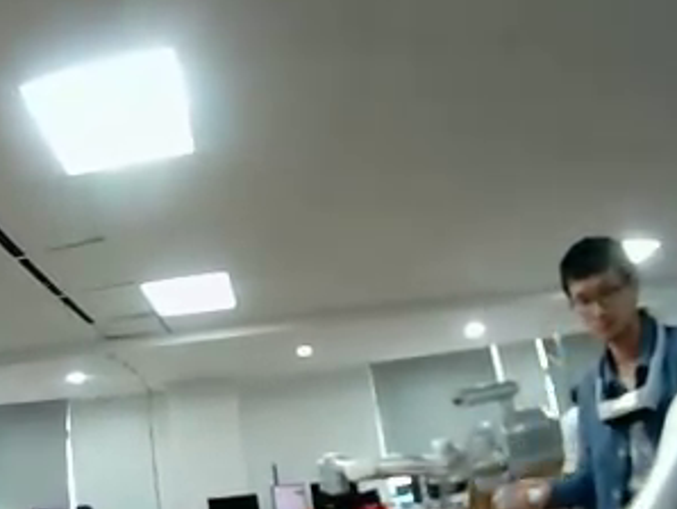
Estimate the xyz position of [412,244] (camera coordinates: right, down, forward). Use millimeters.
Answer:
(494, -74, 3212)

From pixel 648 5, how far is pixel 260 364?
14.938 feet

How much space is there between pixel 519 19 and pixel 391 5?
496 millimetres

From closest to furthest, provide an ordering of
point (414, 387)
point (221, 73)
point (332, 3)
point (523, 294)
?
point (332, 3), point (221, 73), point (523, 294), point (414, 387)

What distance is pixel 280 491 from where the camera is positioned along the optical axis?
435.9 cm

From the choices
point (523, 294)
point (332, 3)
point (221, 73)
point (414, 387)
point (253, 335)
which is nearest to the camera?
point (332, 3)

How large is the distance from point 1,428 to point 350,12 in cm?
604.4

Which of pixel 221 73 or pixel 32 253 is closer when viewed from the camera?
pixel 221 73

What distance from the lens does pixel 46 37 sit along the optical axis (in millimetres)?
1270

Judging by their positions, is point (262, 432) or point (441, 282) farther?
point (262, 432)

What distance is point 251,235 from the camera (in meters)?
2.75

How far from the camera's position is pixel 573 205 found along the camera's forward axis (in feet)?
9.87

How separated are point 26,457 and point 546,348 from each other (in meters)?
6.61

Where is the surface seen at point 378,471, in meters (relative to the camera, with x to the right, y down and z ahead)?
(0.187, 0.962, 1.989)

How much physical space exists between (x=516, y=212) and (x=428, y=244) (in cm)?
64.7

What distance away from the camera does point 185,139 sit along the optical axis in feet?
6.15

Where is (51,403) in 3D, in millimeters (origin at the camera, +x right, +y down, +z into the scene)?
(-3503, 1694, 4895)

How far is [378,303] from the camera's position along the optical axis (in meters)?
4.15

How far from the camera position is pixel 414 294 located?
4.08 metres

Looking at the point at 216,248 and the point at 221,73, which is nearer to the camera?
the point at 221,73

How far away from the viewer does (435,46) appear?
169.6cm

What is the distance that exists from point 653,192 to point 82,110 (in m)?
3.45

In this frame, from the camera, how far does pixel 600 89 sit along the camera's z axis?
6.398 feet
